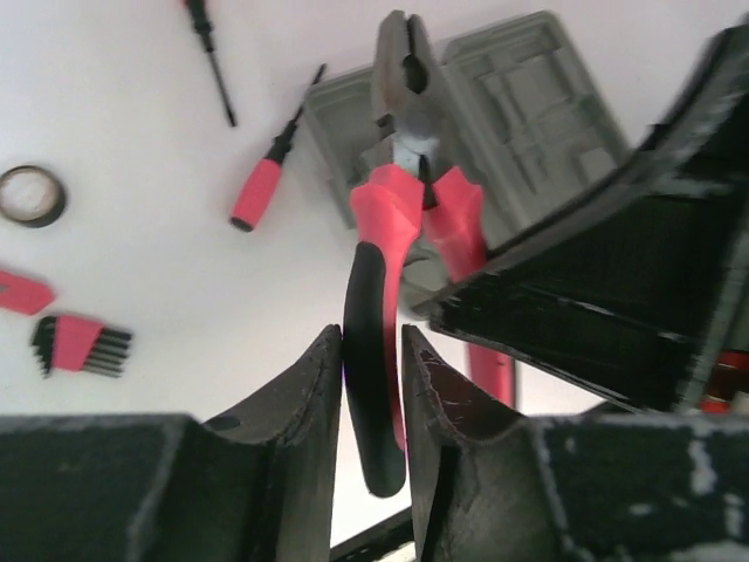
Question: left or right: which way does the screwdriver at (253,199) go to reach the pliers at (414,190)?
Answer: Right

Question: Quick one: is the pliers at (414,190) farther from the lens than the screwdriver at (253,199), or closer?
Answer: Closer

